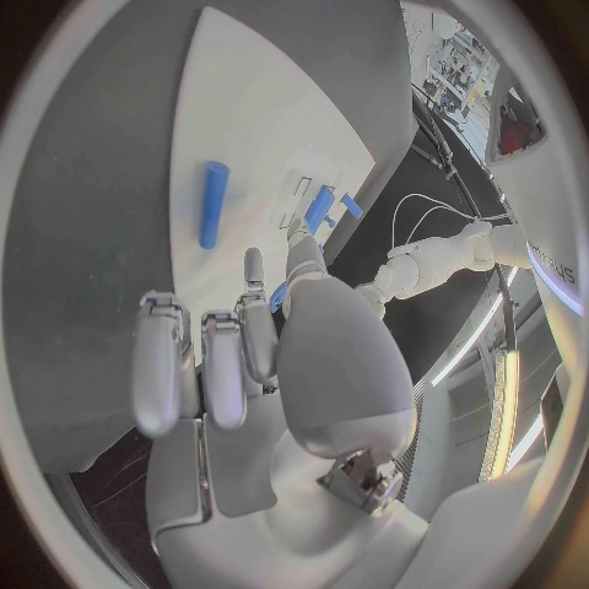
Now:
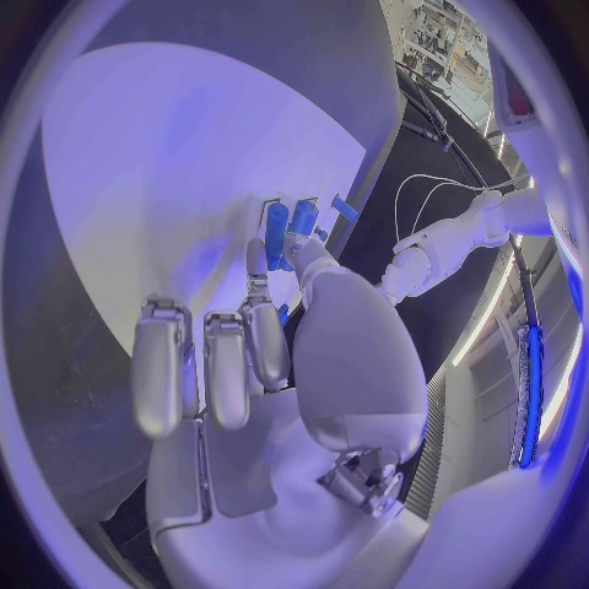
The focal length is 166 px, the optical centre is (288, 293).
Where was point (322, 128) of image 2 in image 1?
[347, 136]
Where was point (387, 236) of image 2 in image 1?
[384, 240]
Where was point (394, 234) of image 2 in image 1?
[390, 241]
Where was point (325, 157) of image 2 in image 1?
[344, 159]
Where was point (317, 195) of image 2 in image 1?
[334, 186]
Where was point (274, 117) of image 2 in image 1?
[321, 121]
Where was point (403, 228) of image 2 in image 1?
[398, 237]
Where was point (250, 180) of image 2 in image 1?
[297, 160]
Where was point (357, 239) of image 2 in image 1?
[355, 241]
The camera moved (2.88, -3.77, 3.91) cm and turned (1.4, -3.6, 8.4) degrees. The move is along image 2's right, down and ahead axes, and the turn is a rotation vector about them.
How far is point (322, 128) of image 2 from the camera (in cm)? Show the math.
Match in image 1: (347, 136)
Lens distortion: too large to triangulate
Depth ~ 12.8 cm
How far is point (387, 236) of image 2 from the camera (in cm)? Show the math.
Match in image 1: (384, 240)
Lens distortion: too large to triangulate
Depth ~ 64.4 cm
